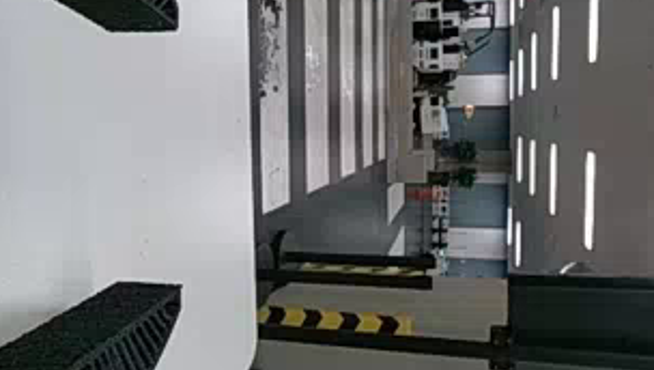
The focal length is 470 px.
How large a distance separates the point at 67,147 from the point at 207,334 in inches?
10.80

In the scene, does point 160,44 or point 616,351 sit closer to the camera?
point 160,44

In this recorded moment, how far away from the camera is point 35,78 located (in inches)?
11.91

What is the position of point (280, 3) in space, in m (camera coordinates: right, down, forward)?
(-0.266, -1.050, 2.649)

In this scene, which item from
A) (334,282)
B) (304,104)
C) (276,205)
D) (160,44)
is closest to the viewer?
(160,44)

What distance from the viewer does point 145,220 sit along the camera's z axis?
1.361 ft

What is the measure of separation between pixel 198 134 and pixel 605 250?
5.816 metres

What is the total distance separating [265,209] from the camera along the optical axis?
2.549 m

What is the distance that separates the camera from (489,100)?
12.619 metres

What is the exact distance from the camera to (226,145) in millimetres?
548

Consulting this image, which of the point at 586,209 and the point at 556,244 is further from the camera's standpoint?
the point at 556,244

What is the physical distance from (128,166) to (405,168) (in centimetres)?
636.2

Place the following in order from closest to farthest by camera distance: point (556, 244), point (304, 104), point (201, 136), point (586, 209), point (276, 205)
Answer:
point (201, 136) < point (276, 205) < point (304, 104) < point (586, 209) < point (556, 244)

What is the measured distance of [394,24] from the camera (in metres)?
6.760

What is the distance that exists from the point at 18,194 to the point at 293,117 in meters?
2.633

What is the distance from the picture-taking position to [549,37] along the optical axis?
841.7cm

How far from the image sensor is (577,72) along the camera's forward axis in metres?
6.397

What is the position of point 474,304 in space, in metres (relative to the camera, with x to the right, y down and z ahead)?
(0.790, 0.638, 2.500)

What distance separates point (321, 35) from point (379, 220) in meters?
3.141

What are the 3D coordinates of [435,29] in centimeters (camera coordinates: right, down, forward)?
(209.6, -301.4, 873.6)

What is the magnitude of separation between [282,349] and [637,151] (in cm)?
382.7

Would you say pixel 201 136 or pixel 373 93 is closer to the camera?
pixel 201 136

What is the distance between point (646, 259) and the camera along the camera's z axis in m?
4.071
